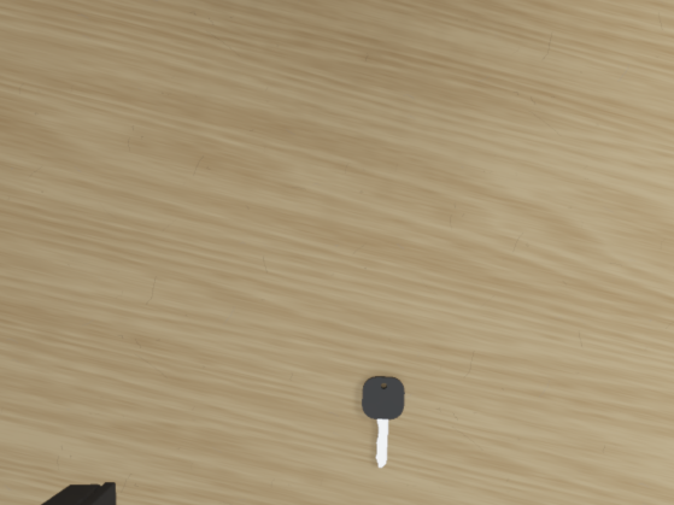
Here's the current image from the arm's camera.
### What's the spatial distance between the surface at (502, 312) and the key near (382, 406) in cm? No need to be exact.
Approx. 10 cm

### What's the spatial distance between the surface at (72, 395) and the surface at (484, 452) in cm? No need to be exact.
Approx. 27 cm

### What's the spatial distance between the surface at (650, 205) and the surface at (221, 47) in cm? No need to be exact.
Approx. 30 cm

### What's the spatial distance between the surface at (634, 319) and the surface at (77, 48) in cm? No need to be exact.
Approx. 40 cm

### Give the depth of the surface at (484, 452) relative to the camera. Answer in cm. No need to be exact.
Approx. 35 cm

